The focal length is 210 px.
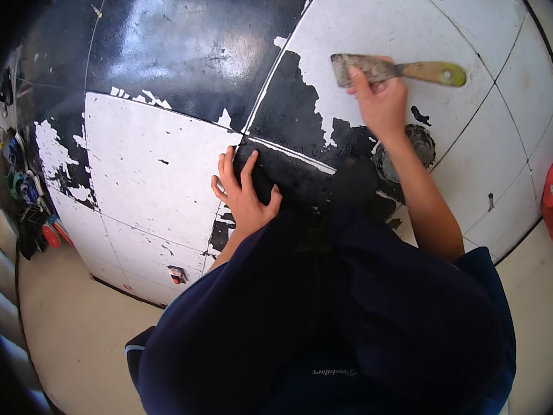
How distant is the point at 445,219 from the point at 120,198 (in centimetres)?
74.6

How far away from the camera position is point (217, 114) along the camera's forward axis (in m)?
0.33

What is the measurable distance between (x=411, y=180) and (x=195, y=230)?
0.52m

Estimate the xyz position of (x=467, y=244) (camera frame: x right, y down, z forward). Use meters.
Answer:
(0.766, 0.159, 0.587)

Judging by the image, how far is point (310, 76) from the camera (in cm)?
28.0

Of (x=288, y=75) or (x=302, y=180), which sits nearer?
(x=288, y=75)

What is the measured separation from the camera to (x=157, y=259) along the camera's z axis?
2.245 feet

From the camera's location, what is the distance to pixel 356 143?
0.36m

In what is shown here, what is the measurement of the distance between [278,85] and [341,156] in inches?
6.96

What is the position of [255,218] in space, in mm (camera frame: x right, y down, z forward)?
(-39, 20, 384)

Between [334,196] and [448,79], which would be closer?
[448,79]

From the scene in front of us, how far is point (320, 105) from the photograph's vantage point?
0.32 metres

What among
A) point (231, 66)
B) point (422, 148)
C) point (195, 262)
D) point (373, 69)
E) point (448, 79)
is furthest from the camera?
point (195, 262)

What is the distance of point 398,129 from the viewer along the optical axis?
0.24m

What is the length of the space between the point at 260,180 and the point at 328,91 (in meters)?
0.20

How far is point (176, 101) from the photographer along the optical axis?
0.31 meters

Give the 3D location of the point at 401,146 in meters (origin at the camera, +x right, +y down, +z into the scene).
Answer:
(0.174, -0.086, 0.251)

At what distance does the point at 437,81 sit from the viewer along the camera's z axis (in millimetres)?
151

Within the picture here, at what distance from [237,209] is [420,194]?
1.040 feet

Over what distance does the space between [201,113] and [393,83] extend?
0.30 m

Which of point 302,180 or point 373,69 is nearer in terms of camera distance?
point 373,69

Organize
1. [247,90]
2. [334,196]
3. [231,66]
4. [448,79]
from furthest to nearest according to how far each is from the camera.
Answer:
[334,196], [247,90], [231,66], [448,79]

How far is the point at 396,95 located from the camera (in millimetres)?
214
